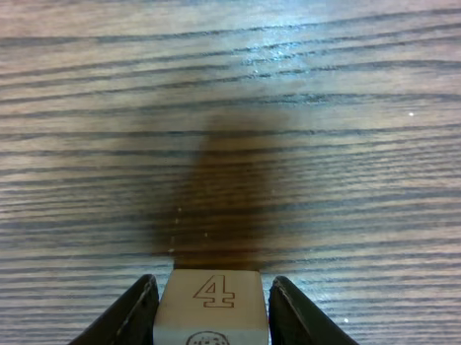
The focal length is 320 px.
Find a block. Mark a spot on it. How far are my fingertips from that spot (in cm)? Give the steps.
Where the fingertips would meet: at (211, 293), depth ≈ 9.5 cm
Block: at (211, 318), depth ≈ 8.3 cm
Ahead = object depth - fingertip depth = 8.3 - 9.5 = -1.2 cm
Right of the fingertips ≈ 0.0 cm
Down from the fingertips ≈ 0.2 cm
Distance = sqrt(ahead^2 + right^2 + down^2) = sqrt((-1.2)^2 + 0.0^2 + 0.2^2) = 1.2 cm
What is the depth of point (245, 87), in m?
0.10
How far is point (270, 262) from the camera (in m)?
0.11
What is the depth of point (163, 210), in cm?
10.8
